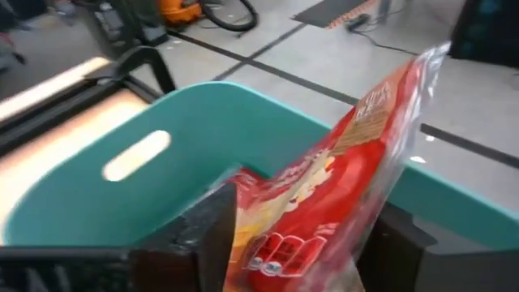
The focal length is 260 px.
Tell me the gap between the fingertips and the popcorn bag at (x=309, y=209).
About 3 cm from the popcorn bag at (x=309, y=209).
